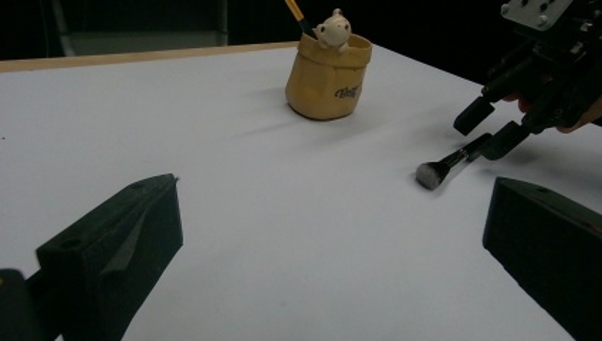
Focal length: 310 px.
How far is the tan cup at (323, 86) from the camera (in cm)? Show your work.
Actual span ~ 7.2 cm
Endpoints: (315, 118), (335, 47)
Span in the image = sqrt((335 - 315)**2 + (118 - 47)**2) = 74 px
Depth = focal length * actual span / span in the image = 310 * 7.2 / 74 = 30.2 cm
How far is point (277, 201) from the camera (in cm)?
22.1
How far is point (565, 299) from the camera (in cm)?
6.5
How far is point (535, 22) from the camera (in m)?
0.244
